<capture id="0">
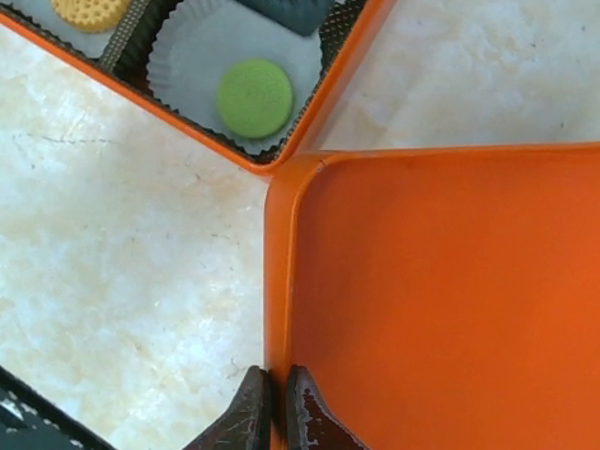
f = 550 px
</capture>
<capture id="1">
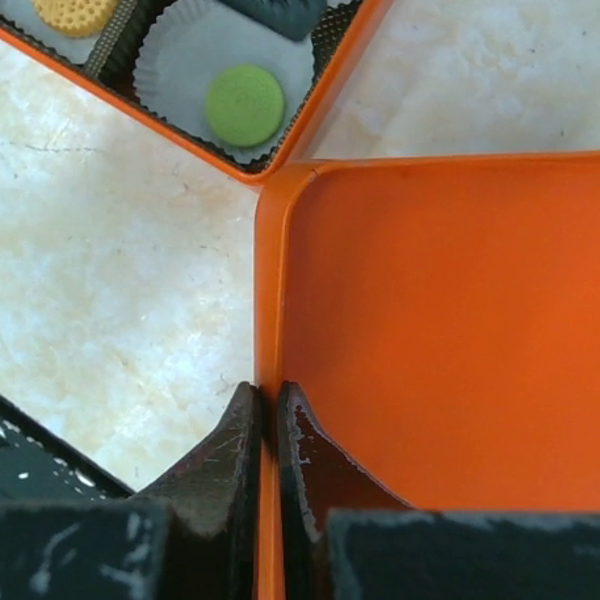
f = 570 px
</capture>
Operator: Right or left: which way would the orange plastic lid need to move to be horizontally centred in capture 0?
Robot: Left
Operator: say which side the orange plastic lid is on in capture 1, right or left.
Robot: Right
